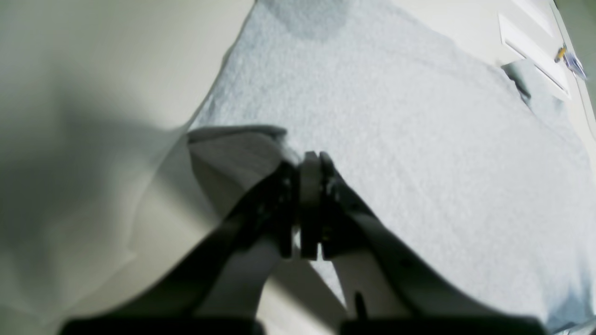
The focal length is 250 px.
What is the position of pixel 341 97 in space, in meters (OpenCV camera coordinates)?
(0.042, -0.078, 0.275)

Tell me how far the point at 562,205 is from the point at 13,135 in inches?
23.32

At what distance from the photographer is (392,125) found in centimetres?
28.7

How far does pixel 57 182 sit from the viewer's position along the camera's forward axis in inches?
6.72

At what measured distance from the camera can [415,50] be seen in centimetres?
34.6

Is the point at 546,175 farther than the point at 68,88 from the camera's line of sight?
Yes

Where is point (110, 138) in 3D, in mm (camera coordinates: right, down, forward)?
(-144, -24, 188)

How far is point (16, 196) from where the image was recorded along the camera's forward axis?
0.16 meters

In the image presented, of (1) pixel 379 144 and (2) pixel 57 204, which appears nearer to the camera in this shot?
(2) pixel 57 204

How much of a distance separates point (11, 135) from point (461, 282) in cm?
38.7

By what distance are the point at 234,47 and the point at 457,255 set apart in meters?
0.31

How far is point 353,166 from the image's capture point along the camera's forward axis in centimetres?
24.9

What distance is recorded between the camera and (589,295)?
1.008ft

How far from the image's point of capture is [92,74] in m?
0.19

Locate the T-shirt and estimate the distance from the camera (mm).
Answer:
(395, 140), 280 mm

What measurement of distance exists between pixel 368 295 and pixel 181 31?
0.26 metres

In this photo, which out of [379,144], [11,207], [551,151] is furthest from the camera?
[551,151]

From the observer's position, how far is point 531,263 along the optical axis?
29.2 centimetres
